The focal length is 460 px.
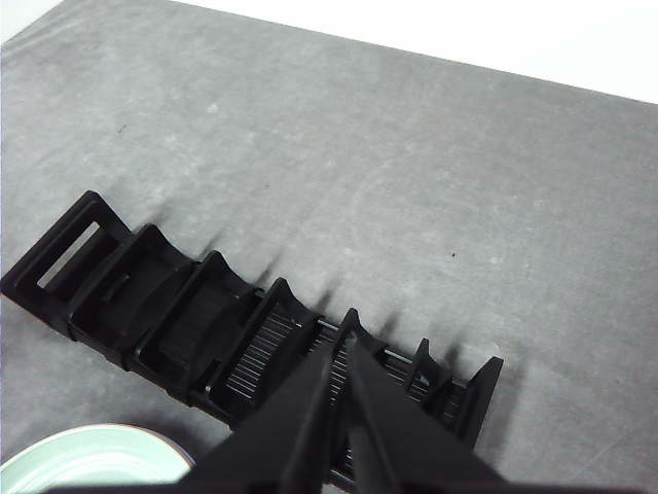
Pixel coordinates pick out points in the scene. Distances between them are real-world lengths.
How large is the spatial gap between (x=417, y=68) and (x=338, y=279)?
33.7cm

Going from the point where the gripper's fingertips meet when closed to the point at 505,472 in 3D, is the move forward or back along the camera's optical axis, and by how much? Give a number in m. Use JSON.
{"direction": "forward", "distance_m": 0.227}

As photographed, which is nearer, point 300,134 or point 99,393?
point 99,393

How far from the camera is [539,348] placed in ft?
1.31

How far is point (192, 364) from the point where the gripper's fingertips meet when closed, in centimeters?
28.8

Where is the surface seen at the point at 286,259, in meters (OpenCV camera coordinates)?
(-0.052, 0.015, 0.475)

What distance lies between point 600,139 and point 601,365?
0.882 feet

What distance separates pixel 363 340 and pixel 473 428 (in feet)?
0.36

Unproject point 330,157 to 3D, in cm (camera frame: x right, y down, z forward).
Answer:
(-0.8, -10.4, 54.9)

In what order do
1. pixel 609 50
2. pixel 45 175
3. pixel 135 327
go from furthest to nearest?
pixel 45 175, pixel 609 50, pixel 135 327

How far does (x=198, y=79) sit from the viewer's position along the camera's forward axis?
0.66 metres

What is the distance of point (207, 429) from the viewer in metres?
0.39

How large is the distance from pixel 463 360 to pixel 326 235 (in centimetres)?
18.5

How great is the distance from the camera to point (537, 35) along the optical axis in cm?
55.1

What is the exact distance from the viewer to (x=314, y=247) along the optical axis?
48.0 cm

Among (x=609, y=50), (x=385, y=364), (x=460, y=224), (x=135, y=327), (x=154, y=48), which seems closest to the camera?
(x=385, y=364)

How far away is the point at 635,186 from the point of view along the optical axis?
1.578 ft

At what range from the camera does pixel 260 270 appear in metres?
0.47

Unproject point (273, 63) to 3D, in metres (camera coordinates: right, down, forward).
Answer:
(-0.090, -0.260, 0.664)

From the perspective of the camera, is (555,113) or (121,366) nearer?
(121,366)

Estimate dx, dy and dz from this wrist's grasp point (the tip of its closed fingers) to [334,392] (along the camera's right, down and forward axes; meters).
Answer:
(-0.003, 0.086, 0.243)

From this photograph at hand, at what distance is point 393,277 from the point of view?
1.481 ft

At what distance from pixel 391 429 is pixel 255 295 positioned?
36.0 cm

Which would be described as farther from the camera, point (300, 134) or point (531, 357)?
point (300, 134)

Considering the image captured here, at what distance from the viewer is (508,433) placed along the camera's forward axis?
1.195ft

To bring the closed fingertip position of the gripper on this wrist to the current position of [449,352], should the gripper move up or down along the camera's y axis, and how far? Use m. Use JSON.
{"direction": "down", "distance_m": 0.063}

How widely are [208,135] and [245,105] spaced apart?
0.221ft
